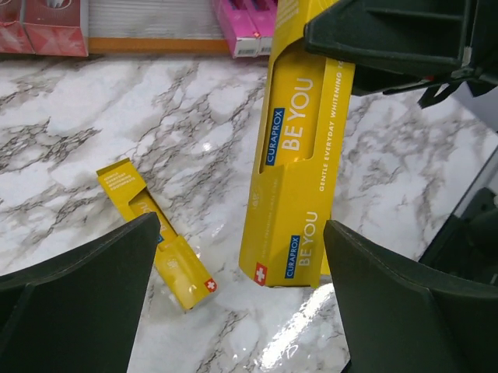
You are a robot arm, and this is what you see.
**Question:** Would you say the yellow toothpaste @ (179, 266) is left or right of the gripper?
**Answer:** Left.

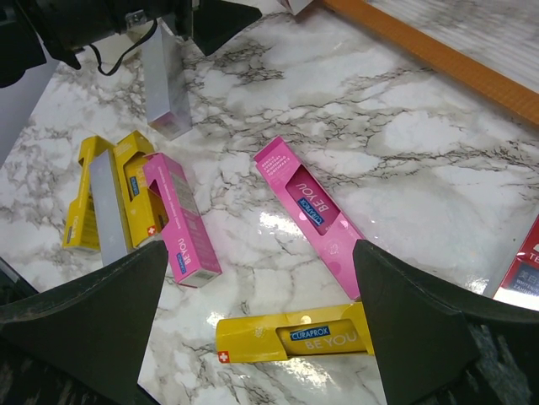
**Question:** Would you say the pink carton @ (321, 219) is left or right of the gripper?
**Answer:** Right.

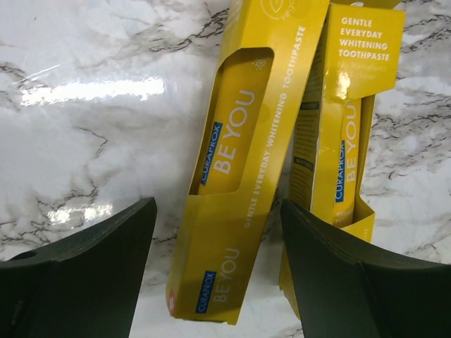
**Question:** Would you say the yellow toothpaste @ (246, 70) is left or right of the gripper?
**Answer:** Right.

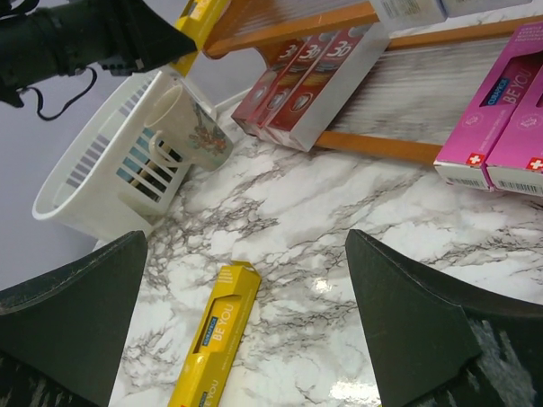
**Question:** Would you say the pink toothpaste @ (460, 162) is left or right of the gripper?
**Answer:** Right.

